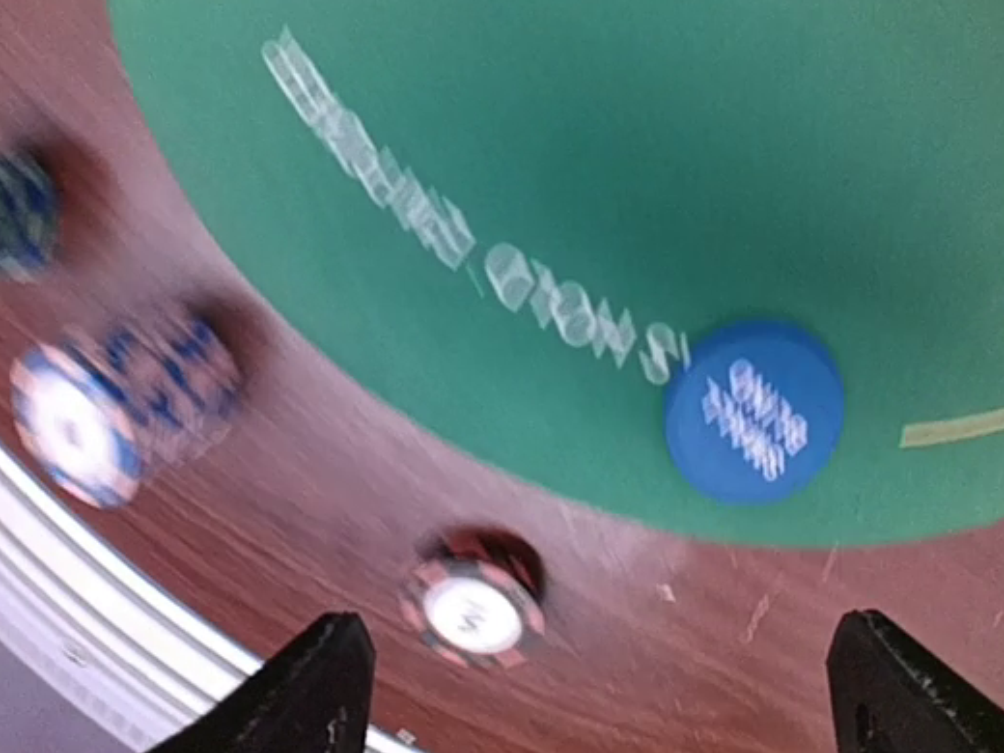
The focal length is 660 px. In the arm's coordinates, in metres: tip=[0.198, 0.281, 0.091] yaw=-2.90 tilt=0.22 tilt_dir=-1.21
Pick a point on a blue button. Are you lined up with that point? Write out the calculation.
Blue button: pixel (755, 408)
Going straight down, the gripper lands at: (607, 457)
Offset right in the image ≈ 0.038 m
Offset up in the image ≈ 0.014 m
Image right, in the arm's axes = (cos(yaw), sin(yaw)) = (cos(-2.90), sin(-2.90)) = (-0.971, -0.239)
Image up, in the arm's axes = (-sin(yaw), cos(yaw)) = (0.239, -0.971)
Move = offset right × image right + offset up × image up = 0.038 × (-0.971, -0.239) + 0.014 × (0.239, -0.971) = (-0.034, -0.023) m
New position = tip + move = (0.198, 0.281) + (-0.034, -0.023) = (0.164, 0.258) m
Distance to move = √((-0.034)² + (-0.023)²) = 0.041 m
Lined up (within 0.02 m)? 0.041 ≥ 0.02, so no
